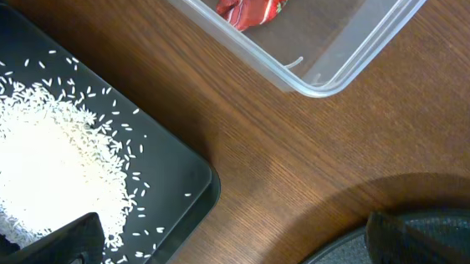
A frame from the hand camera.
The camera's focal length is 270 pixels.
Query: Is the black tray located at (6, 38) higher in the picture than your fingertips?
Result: yes
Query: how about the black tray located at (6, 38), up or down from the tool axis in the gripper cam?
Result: up
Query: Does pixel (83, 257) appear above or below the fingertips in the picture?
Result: below
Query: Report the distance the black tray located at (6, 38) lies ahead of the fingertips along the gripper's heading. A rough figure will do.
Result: 7 inches
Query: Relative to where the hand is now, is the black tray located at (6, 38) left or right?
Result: left
